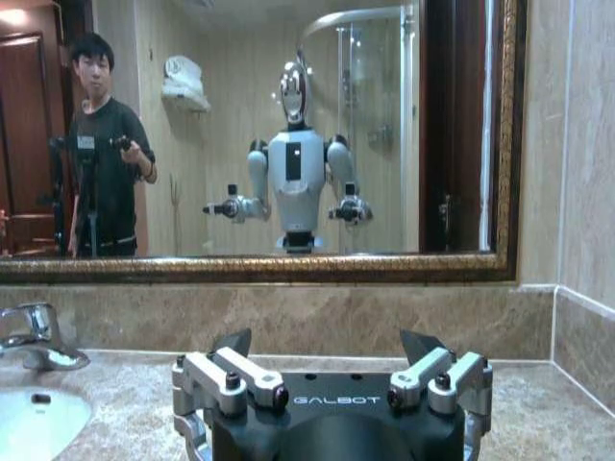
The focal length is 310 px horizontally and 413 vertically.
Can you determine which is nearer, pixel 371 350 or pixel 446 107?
pixel 371 350

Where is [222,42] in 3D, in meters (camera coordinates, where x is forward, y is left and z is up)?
(2.804, 0.797, 1.301)

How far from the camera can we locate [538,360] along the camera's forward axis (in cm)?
63.6

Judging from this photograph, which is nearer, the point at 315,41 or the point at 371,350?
the point at 371,350

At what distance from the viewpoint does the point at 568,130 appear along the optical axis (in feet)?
1.969

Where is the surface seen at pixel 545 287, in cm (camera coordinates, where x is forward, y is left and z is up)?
(62.9, -47.6, -8.0)

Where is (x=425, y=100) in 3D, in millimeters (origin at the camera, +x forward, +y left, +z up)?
(1571, -577, 510)

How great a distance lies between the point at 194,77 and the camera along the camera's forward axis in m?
2.394

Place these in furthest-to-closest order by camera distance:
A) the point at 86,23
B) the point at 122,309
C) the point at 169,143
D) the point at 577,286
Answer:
the point at 169,143 → the point at 86,23 → the point at 122,309 → the point at 577,286

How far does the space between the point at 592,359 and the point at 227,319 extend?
71.9cm

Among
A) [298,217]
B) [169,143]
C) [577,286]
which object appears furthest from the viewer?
[169,143]

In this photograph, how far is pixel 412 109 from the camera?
6.575 ft

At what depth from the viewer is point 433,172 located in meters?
1.588

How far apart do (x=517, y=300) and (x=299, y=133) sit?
1096mm

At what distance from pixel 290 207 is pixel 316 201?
0.416ft

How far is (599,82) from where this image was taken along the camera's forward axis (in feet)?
1.760

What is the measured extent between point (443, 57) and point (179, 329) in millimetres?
1481

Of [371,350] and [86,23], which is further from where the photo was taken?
[86,23]

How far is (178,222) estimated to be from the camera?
96.16 inches

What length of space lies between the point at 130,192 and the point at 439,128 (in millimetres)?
1658

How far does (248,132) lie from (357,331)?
2.331 metres

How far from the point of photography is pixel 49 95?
189.8 centimetres

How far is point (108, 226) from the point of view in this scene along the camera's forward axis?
1667 mm
